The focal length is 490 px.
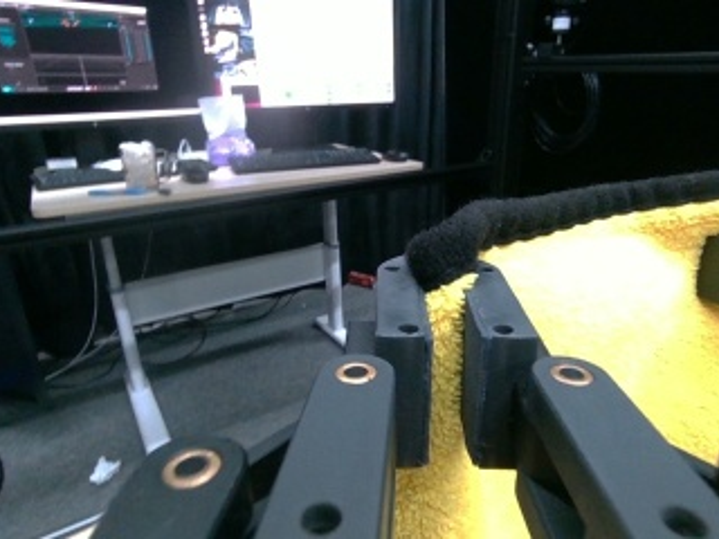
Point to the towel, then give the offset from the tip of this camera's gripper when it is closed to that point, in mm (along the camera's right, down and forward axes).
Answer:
(630, 337), offset (66, 13, 31)

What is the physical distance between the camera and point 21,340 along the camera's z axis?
1.325 meters

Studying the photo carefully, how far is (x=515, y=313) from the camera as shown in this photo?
0.276ft

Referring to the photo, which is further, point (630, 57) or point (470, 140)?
point (470, 140)

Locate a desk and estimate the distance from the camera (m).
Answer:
(214,178), 1.285 m

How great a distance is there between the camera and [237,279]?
172.3 cm

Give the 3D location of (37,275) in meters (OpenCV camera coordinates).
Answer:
(-1.078, 0.019, 1.690)

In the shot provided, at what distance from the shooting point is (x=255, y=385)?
1.665m

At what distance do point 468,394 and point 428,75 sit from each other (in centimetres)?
210.7

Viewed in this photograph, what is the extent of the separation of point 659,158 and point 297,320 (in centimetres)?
144.0

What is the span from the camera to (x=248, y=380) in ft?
5.554

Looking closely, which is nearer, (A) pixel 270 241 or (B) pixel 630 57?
(B) pixel 630 57

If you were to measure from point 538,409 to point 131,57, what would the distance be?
1.580 metres

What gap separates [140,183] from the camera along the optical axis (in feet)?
3.800

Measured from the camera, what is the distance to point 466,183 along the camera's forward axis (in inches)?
58.81

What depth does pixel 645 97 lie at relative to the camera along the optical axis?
1.125 meters

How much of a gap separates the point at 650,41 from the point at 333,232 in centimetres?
110.5

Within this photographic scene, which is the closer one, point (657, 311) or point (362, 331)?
point (362, 331)

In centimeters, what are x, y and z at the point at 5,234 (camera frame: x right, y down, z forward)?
(-61.2, -6.0, 87.7)
